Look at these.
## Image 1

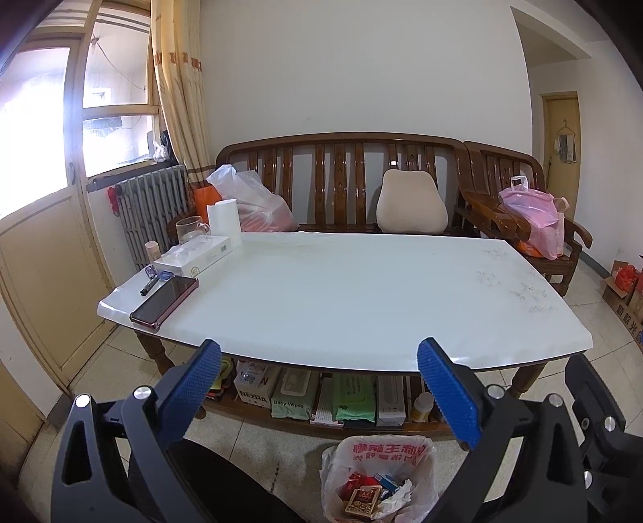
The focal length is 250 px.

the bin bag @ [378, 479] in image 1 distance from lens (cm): 45.8
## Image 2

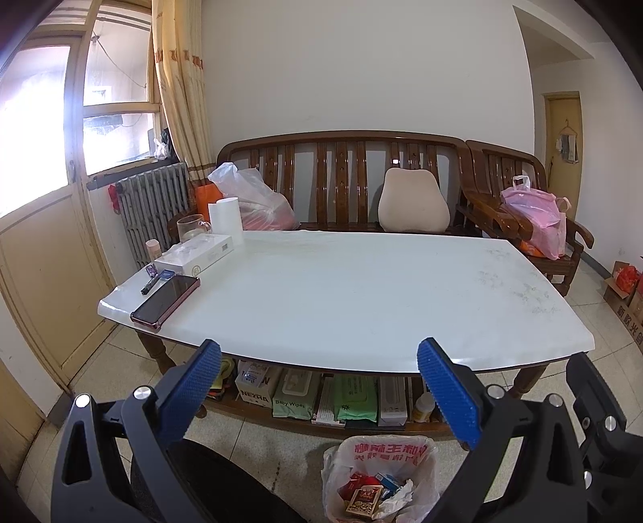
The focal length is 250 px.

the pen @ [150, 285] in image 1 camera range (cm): 48.1
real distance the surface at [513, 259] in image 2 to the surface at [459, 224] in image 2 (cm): 104.0
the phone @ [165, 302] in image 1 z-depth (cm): 40.8
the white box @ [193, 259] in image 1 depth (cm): 52.0
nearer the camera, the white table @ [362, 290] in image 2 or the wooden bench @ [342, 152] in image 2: white table
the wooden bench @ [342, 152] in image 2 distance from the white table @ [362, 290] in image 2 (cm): 123.3
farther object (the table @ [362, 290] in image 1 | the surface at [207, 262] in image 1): surface at [207, 262] in image 1
